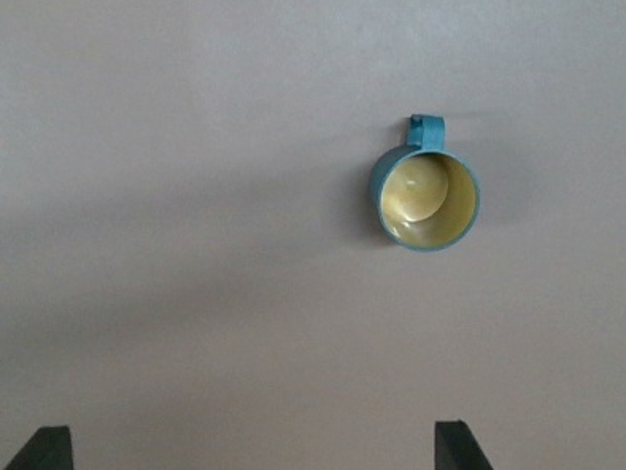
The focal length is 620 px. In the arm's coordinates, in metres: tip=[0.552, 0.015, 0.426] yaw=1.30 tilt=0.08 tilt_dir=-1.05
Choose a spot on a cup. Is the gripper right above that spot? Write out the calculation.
Cup: at (426, 197)
Spot straight below the gripper: (305, 194)
Offset right in the picture ≈ 0.114 m
Offset up in the picture ≈ -0.003 m
Picture right, in the arm's axes = (cos(yaw), sin(yaw)) = (cos(1.30), sin(1.30)) = (0.267, 0.964)
Picture up, in the arm's axes = (-sin(yaw), cos(yaw)) = (-0.964, 0.267)
Move = offset right * picture right + offset up * picture up = 0.114 * (0.267, 0.964) + (-0.003) * (-0.964, 0.267) = (0.033, 0.109) m
Goal = tip + move = (0.552, 0.015) + (0.033, 0.109) = (0.585, 0.124) m
Length of the move = sqrt(0.033^2 + 0.109^2) = 0.114 m
Lined up (within 0.02 m)? 0.114 >= 0.02, so no
